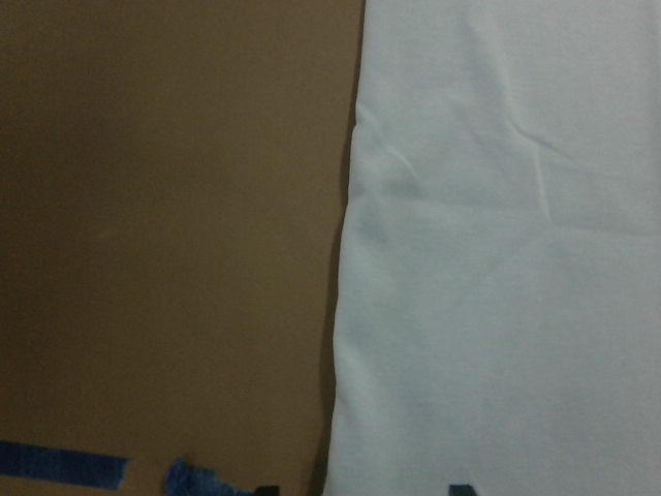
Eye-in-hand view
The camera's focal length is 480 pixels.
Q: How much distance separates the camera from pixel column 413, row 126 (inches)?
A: 8 inches
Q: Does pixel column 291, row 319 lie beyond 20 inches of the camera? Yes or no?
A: No
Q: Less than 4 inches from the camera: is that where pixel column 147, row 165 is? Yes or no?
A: No
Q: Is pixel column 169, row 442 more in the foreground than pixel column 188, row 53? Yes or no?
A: Yes
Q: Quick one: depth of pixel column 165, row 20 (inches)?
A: 8 inches
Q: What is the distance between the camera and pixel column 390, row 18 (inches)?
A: 8 inches
